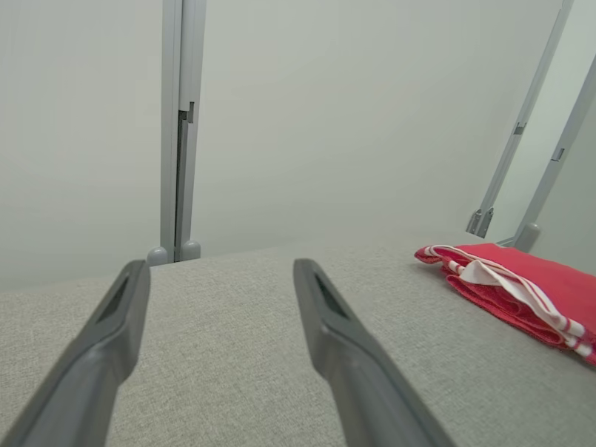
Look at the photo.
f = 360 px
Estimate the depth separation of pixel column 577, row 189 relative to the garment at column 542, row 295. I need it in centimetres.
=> 69.4 centimetres.
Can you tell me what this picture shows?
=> A two-fingered gripper reaches over a grey, fabric-like surface with a folded piece of cloth on the right and pale panels behind it.
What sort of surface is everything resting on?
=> A flat, speckled grey surface
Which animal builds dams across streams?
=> The beaver
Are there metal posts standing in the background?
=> Yes, there are metal posts in the background.
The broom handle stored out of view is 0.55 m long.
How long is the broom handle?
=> The broom handle is 0.55 m long.
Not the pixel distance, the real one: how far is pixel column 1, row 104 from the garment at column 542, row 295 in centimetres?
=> 64.5 centimetres.
